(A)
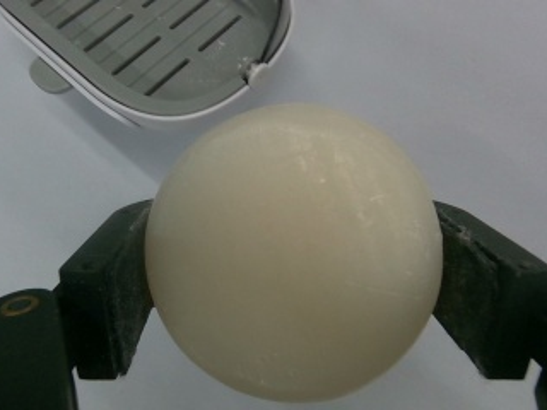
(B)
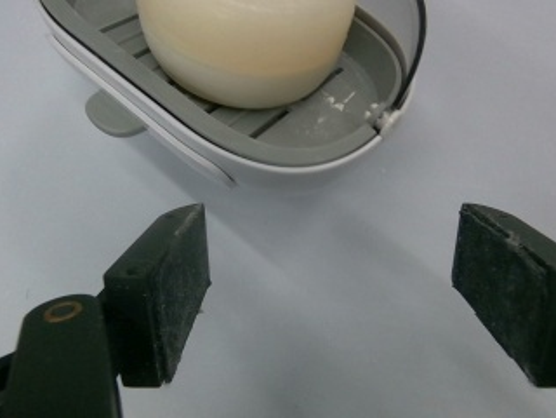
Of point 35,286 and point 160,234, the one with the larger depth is point 35,286.
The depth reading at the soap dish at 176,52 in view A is 15.1 cm.
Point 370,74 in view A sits 17.8 cm from the camera.
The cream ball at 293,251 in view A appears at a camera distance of 7.5 cm.
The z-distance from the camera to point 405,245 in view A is 7.6 cm.
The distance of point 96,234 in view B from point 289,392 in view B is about 10.9 cm.
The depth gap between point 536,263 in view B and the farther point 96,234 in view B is 10.7 cm.
